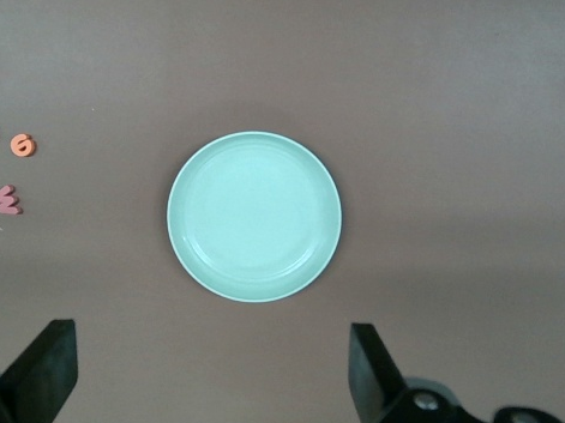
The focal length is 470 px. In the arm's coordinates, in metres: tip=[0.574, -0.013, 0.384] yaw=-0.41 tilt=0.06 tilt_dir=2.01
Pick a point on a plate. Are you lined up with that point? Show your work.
Plate: at (253, 204)
Where the gripper would land: (249, 190)
Error right in the image: about 0.004 m
Error up in the image: about -0.017 m
Image right, in the arm's axes = (cos(yaw), sin(yaw)) = (cos(-0.41), sin(-0.41)) = (0.917, -0.399)
Image up, in the arm's axes = (-sin(yaw), cos(yaw)) = (0.399, 0.917)
Move = error right * image right + error up * image up = 0.004 * (0.917, -0.399) + (-0.017) * (0.399, 0.917) = (-0.003, -0.017) m
Target = tip + move = (0.574, -0.013) + (-0.003, -0.017) = (0.571, -0.030) m
Length of the move = sqrt((-0.003)^2 + (-0.017)^2) = 0.017 m
Lined up (within 0.02 m)? 0.017 < 0.02, so yes
